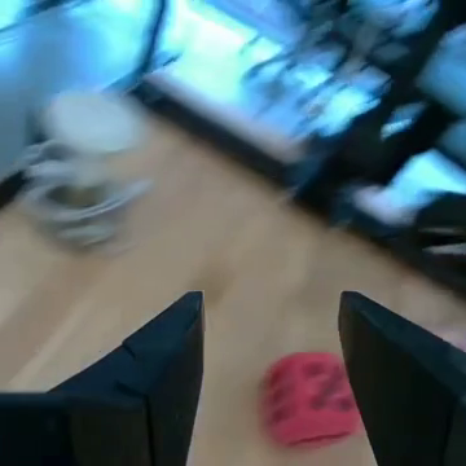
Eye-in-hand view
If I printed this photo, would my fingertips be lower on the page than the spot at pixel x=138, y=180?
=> yes
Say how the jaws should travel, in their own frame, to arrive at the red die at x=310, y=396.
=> 7.0 cm to the right / 23.6 cm down / 24.2 cm forward
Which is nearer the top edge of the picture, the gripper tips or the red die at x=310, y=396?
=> the gripper tips
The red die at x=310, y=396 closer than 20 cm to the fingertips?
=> no
